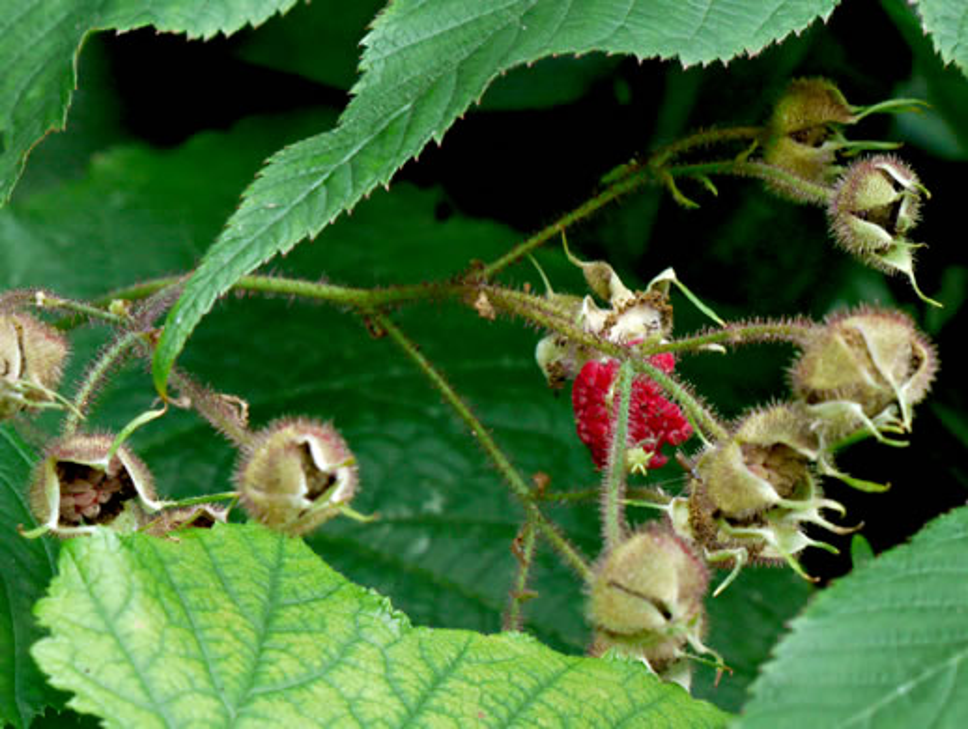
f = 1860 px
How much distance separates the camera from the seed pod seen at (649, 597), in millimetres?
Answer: ~178 millimetres
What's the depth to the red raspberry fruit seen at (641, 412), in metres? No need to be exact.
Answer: ~0.21 metres
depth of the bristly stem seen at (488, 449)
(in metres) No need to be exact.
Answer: ~0.21 metres
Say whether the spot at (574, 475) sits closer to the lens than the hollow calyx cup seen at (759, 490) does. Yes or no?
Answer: no
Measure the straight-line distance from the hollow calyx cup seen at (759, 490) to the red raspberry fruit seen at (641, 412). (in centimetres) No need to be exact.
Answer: ~3 centimetres
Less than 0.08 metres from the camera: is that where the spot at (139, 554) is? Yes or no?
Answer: no
